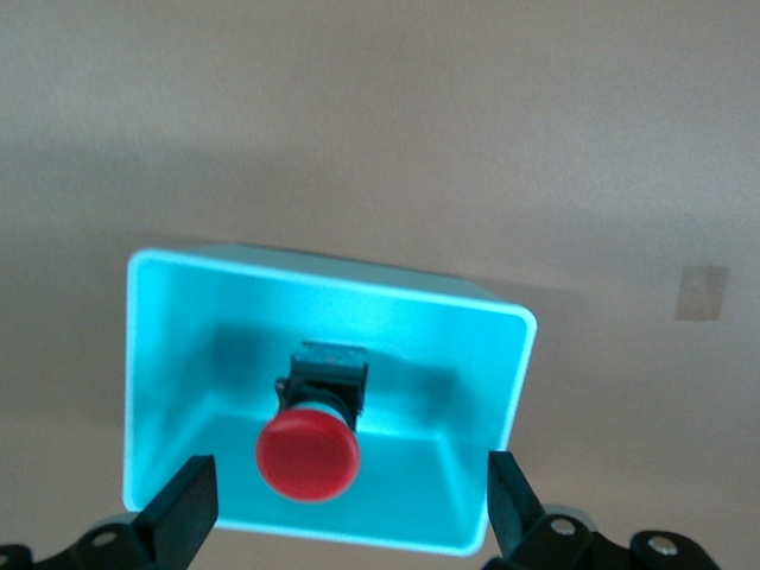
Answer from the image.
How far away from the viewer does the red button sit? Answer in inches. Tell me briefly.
6.4 inches or so.
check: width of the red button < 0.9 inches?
Nope
